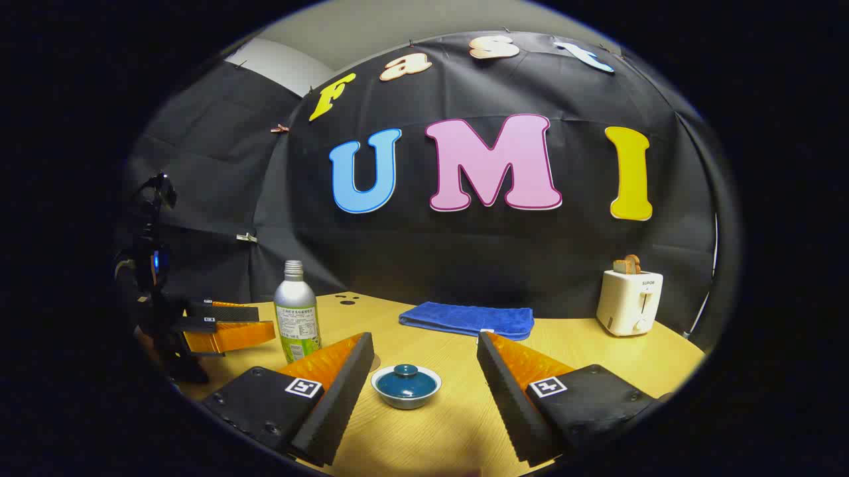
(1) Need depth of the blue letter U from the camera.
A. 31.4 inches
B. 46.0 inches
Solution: A
